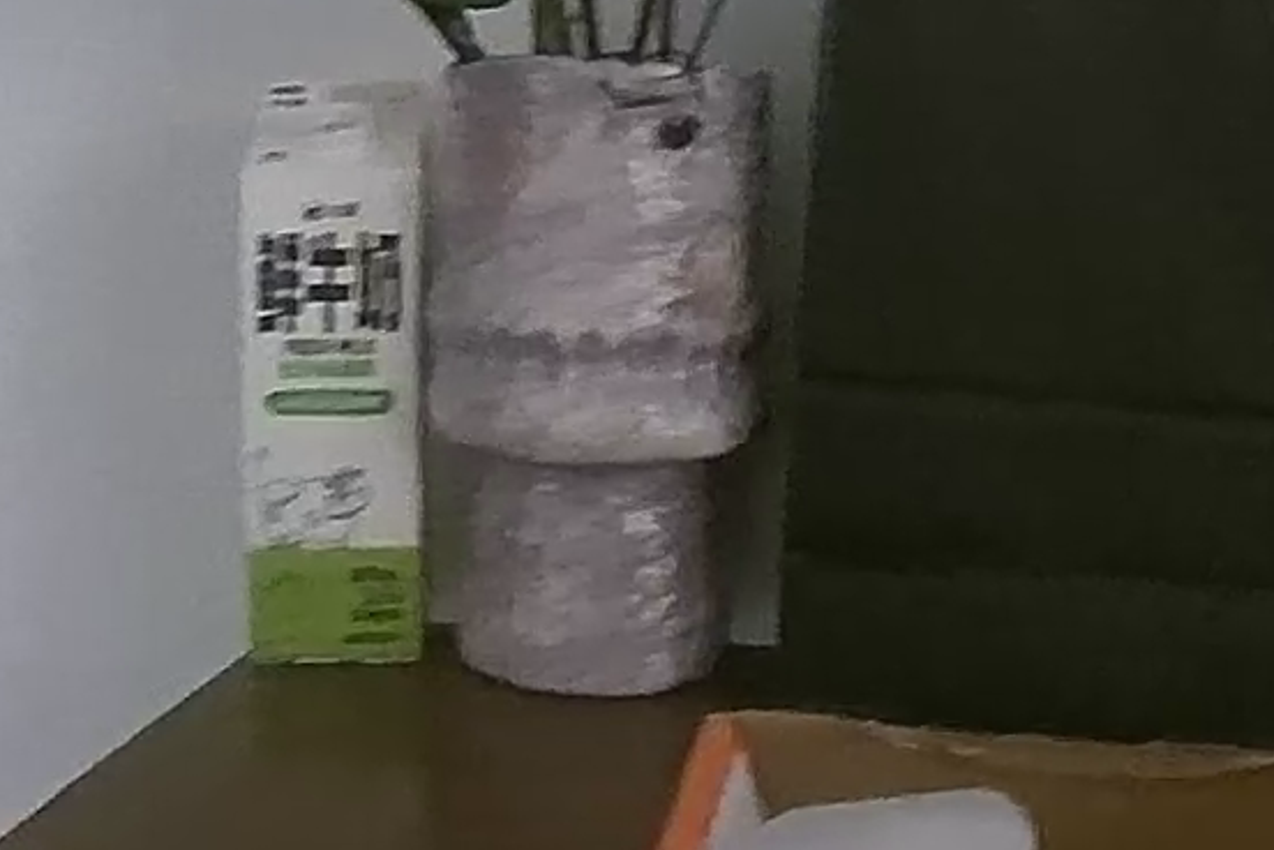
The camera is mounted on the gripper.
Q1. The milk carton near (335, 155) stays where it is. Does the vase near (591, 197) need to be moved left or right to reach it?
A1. Left

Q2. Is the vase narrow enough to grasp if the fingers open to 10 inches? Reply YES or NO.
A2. YES

